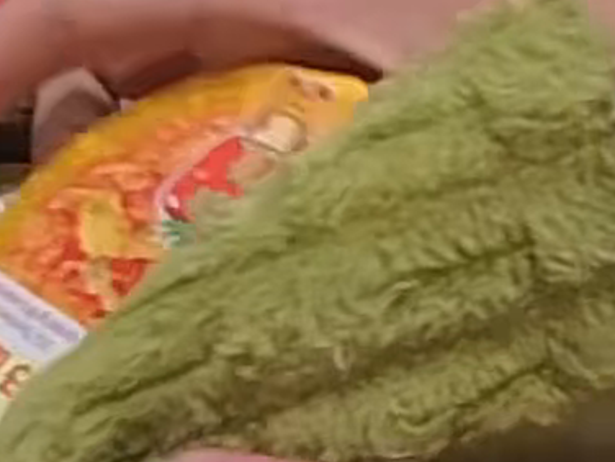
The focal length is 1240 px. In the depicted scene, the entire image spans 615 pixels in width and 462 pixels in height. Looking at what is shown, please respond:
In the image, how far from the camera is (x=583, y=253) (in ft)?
0.567

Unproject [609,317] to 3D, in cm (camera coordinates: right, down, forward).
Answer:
(4.4, 1.3, 17.9)

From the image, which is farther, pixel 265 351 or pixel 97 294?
pixel 97 294

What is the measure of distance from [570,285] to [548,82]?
0.029 m

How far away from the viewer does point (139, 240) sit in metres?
0.224

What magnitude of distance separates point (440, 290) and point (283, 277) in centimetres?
2.2

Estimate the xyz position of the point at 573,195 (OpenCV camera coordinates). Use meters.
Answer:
(0.037, -0.005, 0.171)

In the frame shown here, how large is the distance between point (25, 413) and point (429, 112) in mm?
70

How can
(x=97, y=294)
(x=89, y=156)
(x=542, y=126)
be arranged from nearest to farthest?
(x=542, y=126) < (x=97, y=294) < (x=89, y=156)

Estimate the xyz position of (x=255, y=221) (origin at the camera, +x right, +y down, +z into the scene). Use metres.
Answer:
(-0.007, -0.001, 0.175)

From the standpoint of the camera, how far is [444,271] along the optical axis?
6.80 inches

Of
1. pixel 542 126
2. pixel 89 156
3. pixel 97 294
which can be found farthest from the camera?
pixel 89 156

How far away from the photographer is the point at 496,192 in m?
0.171

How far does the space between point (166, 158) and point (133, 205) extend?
0.011m

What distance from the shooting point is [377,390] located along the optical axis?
0.579ft

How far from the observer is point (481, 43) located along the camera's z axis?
17.7 cm

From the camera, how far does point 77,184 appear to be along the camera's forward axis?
0.797ft

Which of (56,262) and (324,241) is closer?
(324,241)

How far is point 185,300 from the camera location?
0.176m

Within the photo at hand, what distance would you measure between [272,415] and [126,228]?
63mm

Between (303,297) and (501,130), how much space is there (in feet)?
0.117

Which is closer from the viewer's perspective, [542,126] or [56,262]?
[542,126]

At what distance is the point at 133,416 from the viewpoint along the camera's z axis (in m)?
0.177
